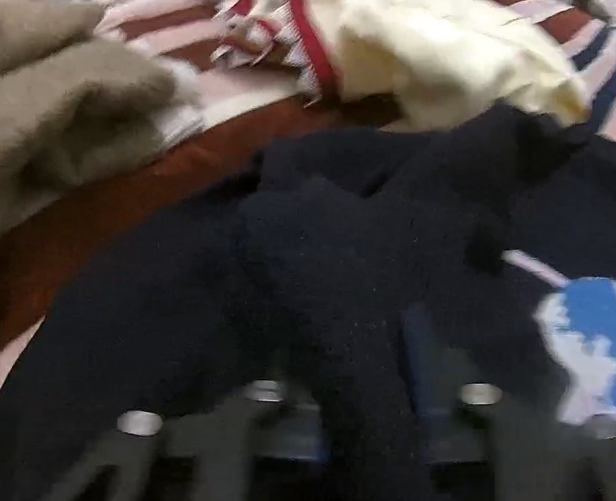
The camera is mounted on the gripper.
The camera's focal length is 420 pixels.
Depth comparison between pixel column 337, row 158 and pixel column 251, row 251: which is farther?

Farther: pixel column 337, row 158

Q: distance between pixel column 577, row 299 and pixel column 50, row 96? Measure in centimeters.

Just about 29.2 centimeters.

From where the camera stands, is pixel column 98, row 210 or pixel column 577, row 299 closer?

pixel column 577, row 299

How far back from the lens is pixel column 273, row 216? Measure in centimeters.

That's 17.0 centimeters.

Quick check: how far is pixel column 199, row 32 from pixel column 251, row 251? Measure in centimeters.

Straight line: 35.7 centimeters.

depth from camera for pixel column 199, row 32
Measure in centimeters.

40.7 centimeters or so.

What distance is there between pixel column 98, row 210 and pixel column 337, row 158? Measure in centimeters.

Around 14.2 centimeters.

